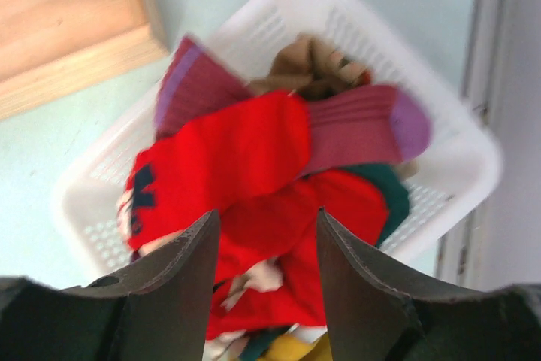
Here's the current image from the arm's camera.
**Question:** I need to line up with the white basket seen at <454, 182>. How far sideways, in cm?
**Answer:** Right by 16.5 cm.

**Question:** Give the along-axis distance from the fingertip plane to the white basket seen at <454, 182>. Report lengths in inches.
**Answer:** 3.8 in.

